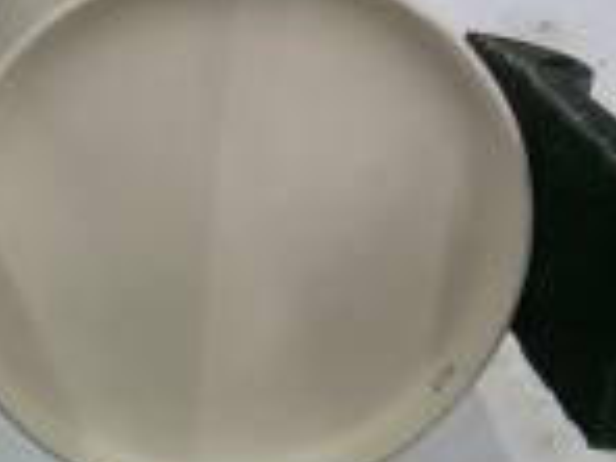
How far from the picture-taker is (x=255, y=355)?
8.8 cm

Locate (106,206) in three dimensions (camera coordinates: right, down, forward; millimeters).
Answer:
(-18, -2, 79)

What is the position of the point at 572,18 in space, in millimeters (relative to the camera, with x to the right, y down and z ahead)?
(80, -66, 293)

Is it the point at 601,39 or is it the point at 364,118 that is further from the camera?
the point at 601,39

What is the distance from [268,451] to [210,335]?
0.015m

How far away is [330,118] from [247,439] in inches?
1.34

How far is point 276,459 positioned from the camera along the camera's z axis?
94 mm

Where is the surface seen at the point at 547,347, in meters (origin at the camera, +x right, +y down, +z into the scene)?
(0.023, 0.011, 0.095)

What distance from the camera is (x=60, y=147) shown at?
76 millimetres

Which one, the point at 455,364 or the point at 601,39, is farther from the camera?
the point at 601,39

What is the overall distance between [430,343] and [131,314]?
0.094 feet

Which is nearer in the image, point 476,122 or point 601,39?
point 476,122

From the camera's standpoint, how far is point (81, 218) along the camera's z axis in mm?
79

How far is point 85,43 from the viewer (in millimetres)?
72

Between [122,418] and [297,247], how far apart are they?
25mm

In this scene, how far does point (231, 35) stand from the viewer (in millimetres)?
74

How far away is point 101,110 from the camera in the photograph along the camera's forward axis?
0.075 metres

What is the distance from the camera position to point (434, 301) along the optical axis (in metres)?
0.089

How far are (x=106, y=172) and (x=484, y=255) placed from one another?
3.6cm

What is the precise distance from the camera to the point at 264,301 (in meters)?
0.086

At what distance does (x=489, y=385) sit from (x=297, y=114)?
0.503ft
